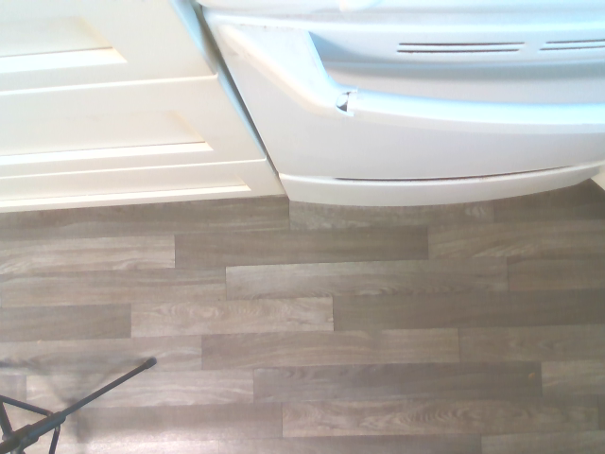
The surface at (x=485, y=202) is at a depth of 109.7cm.
